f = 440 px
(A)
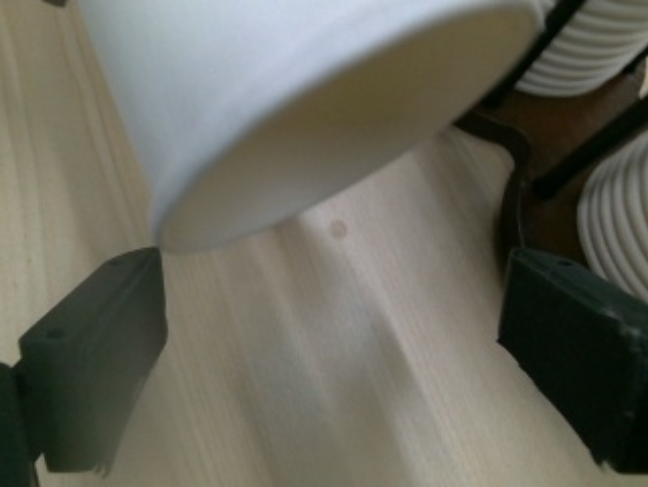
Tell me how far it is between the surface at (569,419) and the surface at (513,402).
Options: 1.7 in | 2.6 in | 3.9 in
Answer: 2.6 in
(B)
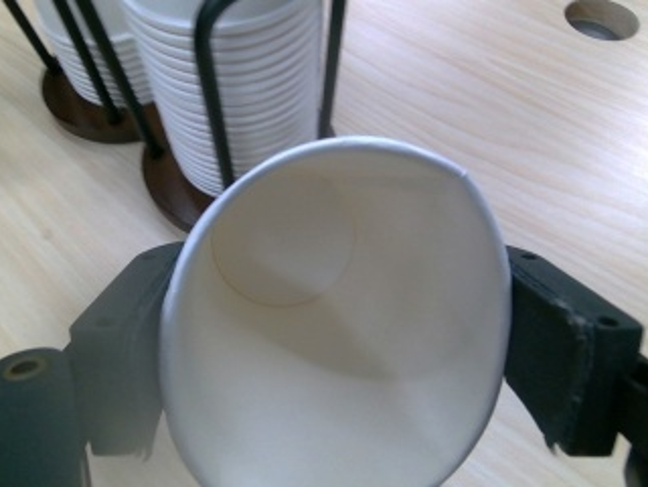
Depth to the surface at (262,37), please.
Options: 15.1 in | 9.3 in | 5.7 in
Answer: 5.7 in
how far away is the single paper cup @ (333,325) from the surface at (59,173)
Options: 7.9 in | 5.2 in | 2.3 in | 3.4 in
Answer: 7.9 in
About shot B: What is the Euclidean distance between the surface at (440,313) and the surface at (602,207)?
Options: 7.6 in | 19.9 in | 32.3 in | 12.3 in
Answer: 7.6 in
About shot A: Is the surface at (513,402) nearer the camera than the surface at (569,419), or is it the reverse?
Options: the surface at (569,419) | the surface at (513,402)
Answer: the surface at (569,419)
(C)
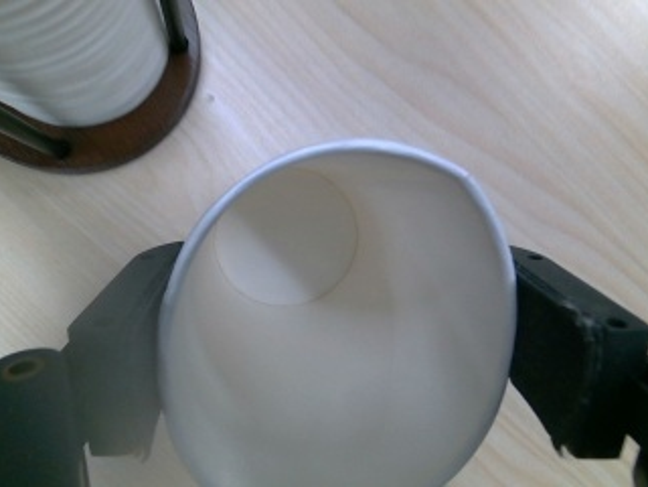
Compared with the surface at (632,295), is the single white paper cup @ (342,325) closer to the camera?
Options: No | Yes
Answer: Yes
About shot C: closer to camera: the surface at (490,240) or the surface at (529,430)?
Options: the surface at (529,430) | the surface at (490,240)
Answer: the surface at (490,240)
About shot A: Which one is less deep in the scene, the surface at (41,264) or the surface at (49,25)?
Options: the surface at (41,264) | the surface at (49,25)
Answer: the surface at (41,264)
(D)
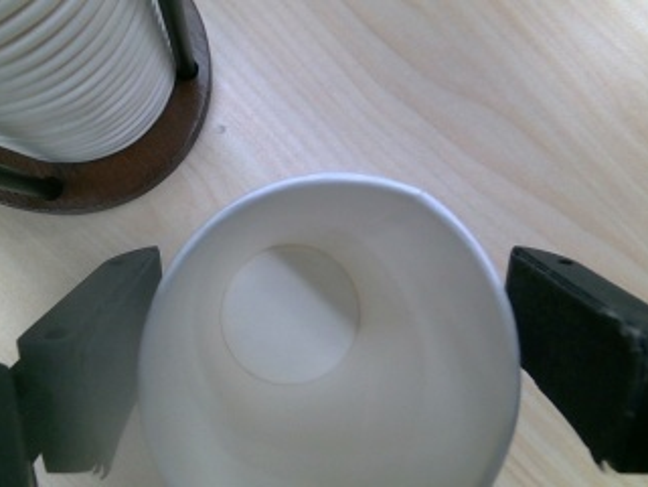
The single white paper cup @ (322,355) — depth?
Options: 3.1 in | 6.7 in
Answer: 6.7 in
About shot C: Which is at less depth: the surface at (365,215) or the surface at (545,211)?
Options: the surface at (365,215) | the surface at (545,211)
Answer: the surface at (365,215)
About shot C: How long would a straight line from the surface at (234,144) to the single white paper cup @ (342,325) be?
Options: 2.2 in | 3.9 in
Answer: 3.9 in
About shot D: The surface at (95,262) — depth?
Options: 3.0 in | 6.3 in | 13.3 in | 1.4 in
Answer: 6.3 in
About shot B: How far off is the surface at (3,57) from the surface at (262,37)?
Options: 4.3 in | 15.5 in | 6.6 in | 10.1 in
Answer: 10.1 in
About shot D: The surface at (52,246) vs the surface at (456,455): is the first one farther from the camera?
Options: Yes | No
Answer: Yes
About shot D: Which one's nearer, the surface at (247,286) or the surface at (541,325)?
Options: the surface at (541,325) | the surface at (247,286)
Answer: the surface at (541,325)
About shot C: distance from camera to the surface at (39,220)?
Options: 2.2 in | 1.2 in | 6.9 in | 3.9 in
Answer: 6.9 in
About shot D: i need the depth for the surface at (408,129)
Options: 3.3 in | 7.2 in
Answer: 7.2 in
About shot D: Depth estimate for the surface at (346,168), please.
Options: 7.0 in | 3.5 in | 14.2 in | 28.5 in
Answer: 7.0 in
